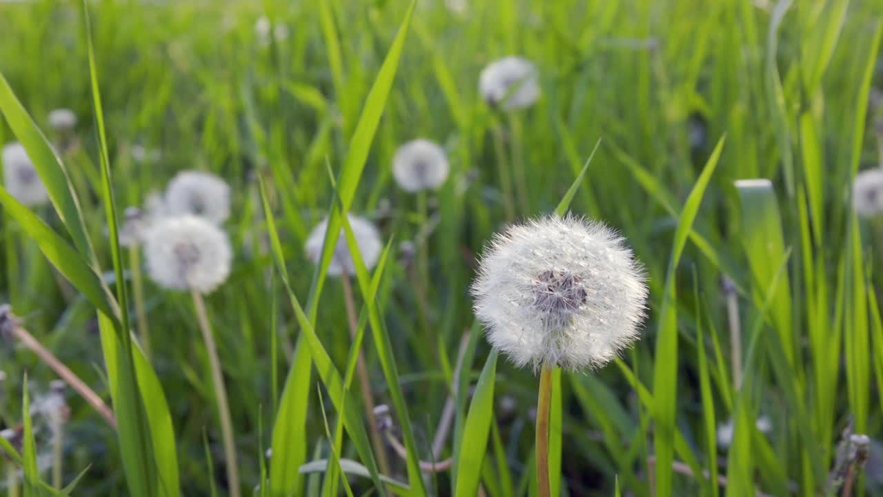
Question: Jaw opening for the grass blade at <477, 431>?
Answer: 0.007 meters

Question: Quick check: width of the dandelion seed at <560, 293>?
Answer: 0.044 meters

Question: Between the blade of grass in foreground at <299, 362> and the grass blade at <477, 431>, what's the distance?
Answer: 0.058 meters

